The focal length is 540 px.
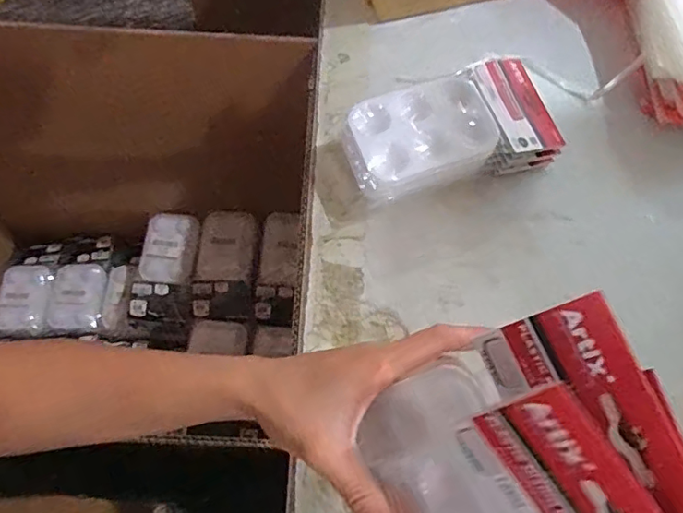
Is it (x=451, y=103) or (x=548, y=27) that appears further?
(x=548, y=27)

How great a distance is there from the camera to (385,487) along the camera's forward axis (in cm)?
28.3

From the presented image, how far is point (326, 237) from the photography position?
50.4 centimetres

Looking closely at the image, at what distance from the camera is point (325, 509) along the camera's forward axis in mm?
413

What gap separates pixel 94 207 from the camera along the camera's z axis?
3.260 ft

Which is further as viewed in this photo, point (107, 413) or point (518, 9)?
point (518, 9)

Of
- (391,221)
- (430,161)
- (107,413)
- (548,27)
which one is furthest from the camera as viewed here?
(548,27)

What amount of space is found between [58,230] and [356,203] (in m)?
0.736

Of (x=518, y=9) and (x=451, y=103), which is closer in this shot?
(x=451, y=103)

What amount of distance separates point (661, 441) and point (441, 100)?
0.373 metres

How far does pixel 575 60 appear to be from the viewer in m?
0.589

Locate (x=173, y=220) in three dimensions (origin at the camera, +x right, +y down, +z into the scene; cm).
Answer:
(-28.8, -6.3, 92.9)

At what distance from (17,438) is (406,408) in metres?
0.227

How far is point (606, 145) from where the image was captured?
56.4 cm

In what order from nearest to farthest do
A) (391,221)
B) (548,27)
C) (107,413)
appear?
(107,413) < (391,221) < (548,27)

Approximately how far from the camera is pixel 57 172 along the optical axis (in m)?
0.923

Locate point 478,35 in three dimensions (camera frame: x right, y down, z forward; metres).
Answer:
(0.153, -0.246, 0.602)

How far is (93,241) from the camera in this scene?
1036 millimetres

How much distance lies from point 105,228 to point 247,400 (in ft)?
2.776

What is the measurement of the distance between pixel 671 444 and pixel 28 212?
1.045 m

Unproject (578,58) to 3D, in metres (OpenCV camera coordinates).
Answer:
(0.258, -0.216, 0.590)

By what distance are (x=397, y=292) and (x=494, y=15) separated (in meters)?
0.349

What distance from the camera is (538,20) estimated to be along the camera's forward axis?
0.606 m
